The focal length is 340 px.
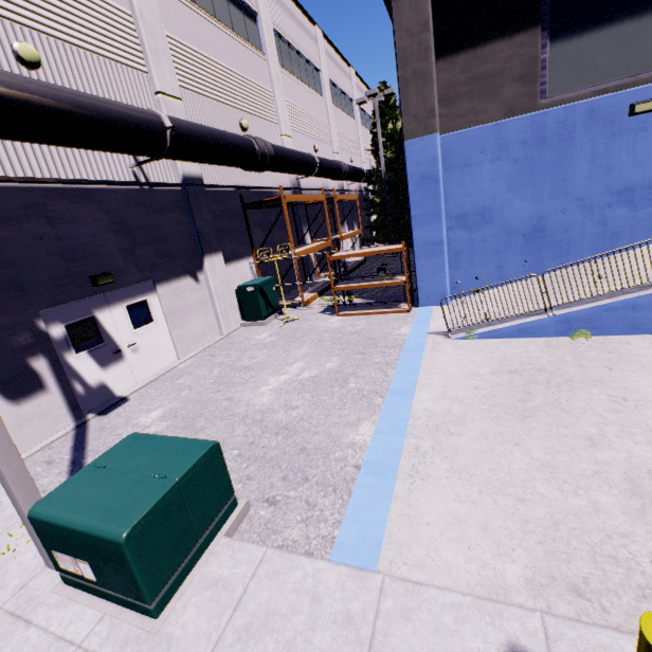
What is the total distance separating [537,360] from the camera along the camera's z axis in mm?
6650

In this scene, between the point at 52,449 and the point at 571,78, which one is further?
the point at 571,78

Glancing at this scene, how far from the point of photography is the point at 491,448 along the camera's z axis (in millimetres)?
4620

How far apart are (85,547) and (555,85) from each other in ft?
42.3

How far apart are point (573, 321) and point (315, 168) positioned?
13.7 meters

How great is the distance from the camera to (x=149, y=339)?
9388 millimetres

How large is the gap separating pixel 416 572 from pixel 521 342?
5.83 metres

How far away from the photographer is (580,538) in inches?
130

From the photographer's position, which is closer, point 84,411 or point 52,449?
point 52,449

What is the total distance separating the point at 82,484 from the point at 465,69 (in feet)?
39.6

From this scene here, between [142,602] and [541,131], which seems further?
[541,131]

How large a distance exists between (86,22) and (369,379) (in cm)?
1075

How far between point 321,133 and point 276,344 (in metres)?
17.6

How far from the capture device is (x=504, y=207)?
9.95 m

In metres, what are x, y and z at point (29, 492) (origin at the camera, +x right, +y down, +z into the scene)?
(-3.15, 1.77, 3.59)

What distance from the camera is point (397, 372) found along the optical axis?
23.5 feet

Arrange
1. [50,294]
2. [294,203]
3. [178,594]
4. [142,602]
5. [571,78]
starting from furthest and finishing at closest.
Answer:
[294,203], [571,78], [50,294], [178,594], [142,602]

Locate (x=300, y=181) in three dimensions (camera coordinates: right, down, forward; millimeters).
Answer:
(-1396, -7784, 18151)

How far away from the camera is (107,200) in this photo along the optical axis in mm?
8319

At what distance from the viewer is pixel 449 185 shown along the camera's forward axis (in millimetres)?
10233

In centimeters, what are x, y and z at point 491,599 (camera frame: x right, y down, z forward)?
(138, 227, 284)

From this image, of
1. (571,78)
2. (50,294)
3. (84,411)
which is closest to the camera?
(50,294)

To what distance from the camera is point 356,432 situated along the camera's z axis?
5.52 m
